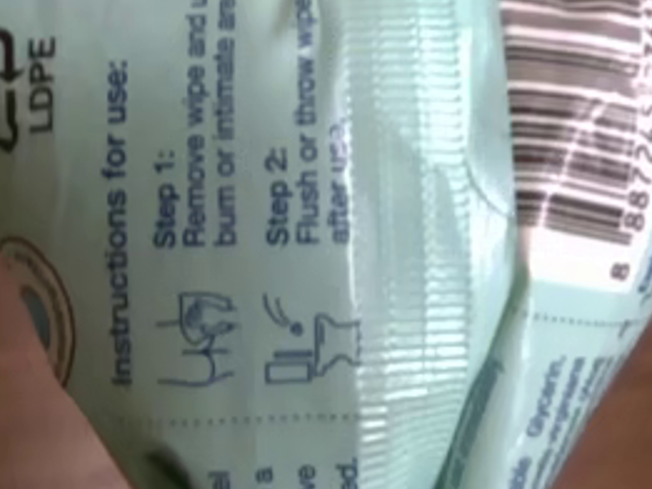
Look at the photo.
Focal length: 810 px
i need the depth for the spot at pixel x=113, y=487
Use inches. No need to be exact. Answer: The spot at pixel x=113, y=487 sits about 17 in away.
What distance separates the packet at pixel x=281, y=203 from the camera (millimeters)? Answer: It's 61 mm away.
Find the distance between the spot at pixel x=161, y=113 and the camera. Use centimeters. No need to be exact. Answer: Depth: 6 cm.
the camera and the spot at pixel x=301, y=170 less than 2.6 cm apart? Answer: Nope.
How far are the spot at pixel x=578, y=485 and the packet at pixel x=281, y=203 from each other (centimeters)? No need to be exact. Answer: About 51 cm, straight-line.
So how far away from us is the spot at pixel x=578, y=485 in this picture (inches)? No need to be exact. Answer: It's about 20 in away.
